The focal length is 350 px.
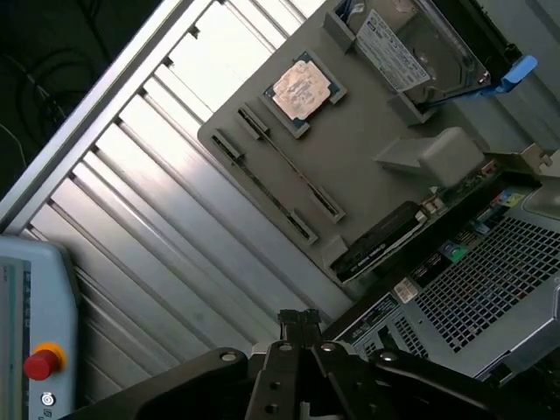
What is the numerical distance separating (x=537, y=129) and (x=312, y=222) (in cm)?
24.2

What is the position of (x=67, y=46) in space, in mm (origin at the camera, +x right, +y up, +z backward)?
(-675, 536, -1089)

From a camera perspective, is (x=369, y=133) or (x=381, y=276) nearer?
(x=369, y=133)

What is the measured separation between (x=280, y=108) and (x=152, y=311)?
0.27m

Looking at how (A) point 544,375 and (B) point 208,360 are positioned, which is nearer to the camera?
(B) point 208,360

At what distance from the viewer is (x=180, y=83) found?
34.5 cm

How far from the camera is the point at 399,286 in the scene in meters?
0.35

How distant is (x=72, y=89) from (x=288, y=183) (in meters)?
1.11

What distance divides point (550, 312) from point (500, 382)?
5.2 cm

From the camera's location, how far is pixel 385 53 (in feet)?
0.87

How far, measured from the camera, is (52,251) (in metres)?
0.35

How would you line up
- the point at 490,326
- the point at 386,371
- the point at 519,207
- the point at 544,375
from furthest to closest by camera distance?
the point at 544,375
the point at 519,207
the point at 490,326
the point at 386,371

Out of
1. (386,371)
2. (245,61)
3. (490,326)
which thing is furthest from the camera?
(245,61)

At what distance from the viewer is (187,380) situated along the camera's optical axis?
0.288 feet

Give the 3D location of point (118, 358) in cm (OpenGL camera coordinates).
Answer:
(-19.1, -17.2, -40.7)

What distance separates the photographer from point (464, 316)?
25.2cm

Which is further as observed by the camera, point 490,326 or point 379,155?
point 379,155

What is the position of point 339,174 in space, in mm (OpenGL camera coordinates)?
(61, 40, -345)

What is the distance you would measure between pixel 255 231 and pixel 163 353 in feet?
0.62

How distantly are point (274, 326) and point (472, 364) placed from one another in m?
0.22

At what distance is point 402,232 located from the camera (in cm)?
28.1

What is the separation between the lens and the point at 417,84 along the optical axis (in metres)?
0.26

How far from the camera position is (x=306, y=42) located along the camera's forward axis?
32.4 cm
